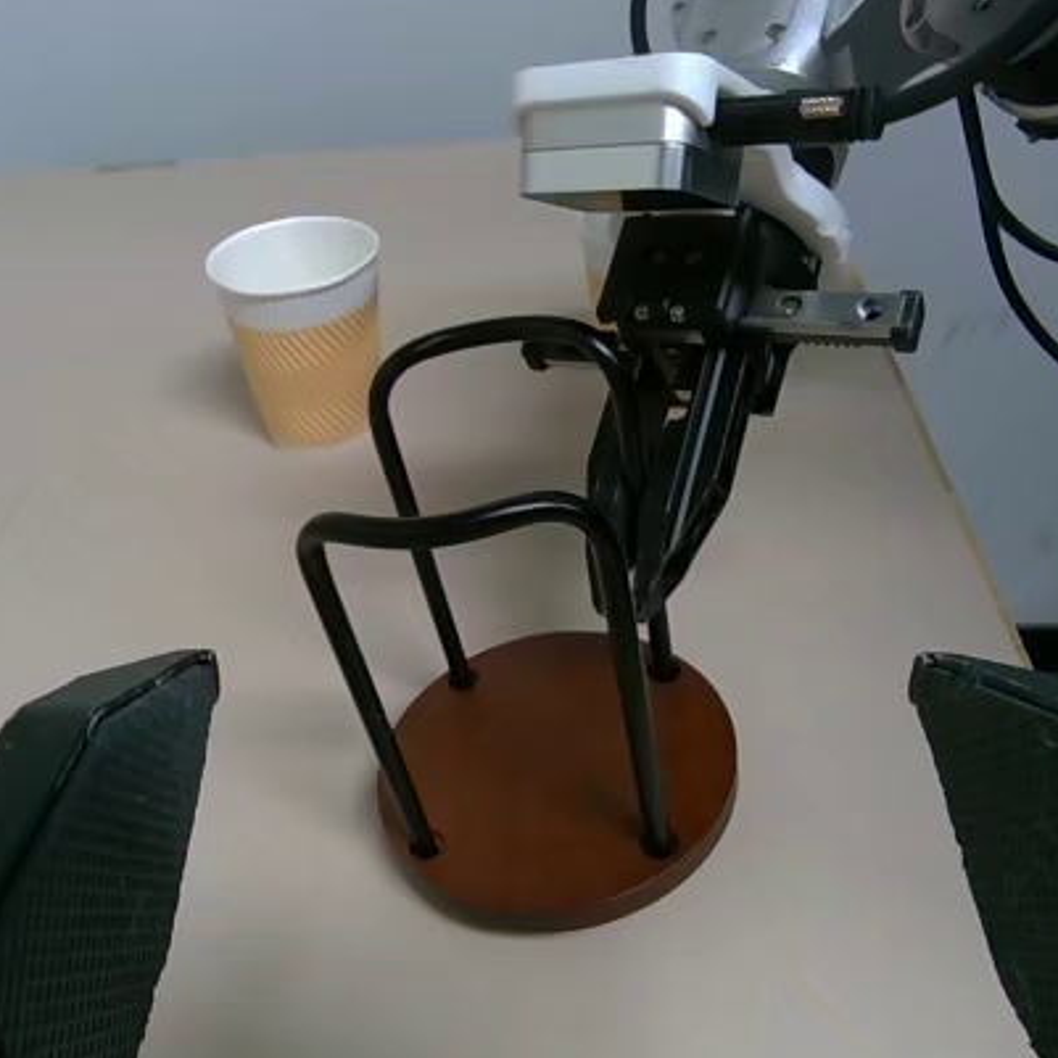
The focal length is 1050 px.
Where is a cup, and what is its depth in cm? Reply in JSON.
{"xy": [323, 357], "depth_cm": 42.1}
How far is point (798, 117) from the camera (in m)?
0.207
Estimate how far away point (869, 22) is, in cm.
27.8
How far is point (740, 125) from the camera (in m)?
0.213
